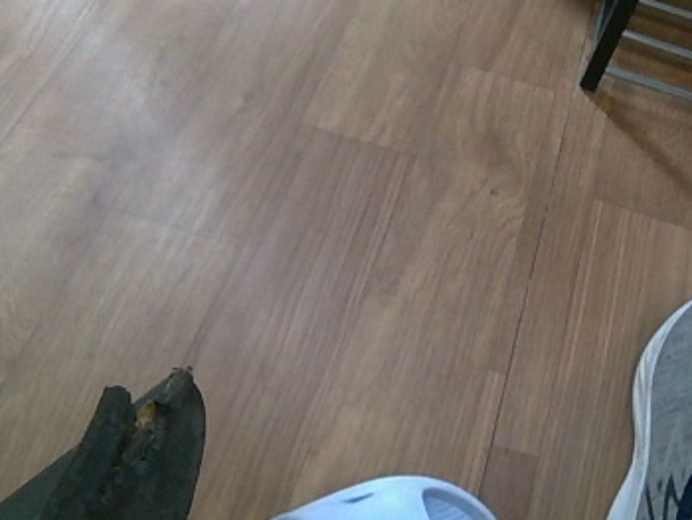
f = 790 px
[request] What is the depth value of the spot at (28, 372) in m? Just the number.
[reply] 0.577
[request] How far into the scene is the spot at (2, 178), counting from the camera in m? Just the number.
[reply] 0.653
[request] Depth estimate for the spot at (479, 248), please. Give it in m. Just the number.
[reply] 0.626
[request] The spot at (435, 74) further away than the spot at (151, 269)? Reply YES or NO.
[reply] YES
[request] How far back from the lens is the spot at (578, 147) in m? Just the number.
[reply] 0.677
